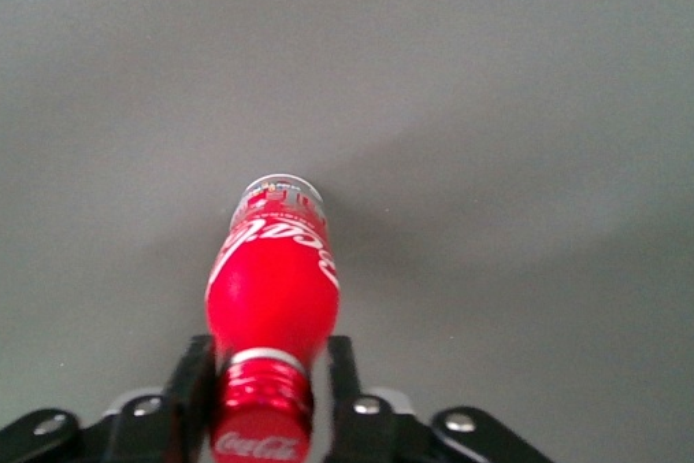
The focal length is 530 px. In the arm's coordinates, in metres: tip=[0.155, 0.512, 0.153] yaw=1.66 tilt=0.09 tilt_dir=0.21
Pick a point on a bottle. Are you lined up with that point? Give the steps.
Bottle: pixel (271, 288)
Spot straight below the gripper: (264, 364)
Gap right in the image ≈ 0.001 m
Gap up in the image ≈ 0.015 m
Image right, in the arm's axes = (cos(yaw), sin(yaw)) = (cos(1.66), sin(1.66)) = (-0.089, 0.996)
Image up, in the arm's axes = (-sin(yaw), cos(yaw)) = (-0.996, -0.089)
Move = gap right × image right + gap up × image up = 0.001 × (-0.089, 0.996) + 0.015 × (-0.996, -0.089) = (-0.015, 0.000) m
New position = tip + move = (0.155, 0.512) + (-0.015, 0.000) = (0.140, 0.512) m
Length of the move = √((-0.015)² + 0.000²) = 0.015 m
Lined up (within 0.02 m)? 0.015 < 0.02, so yes
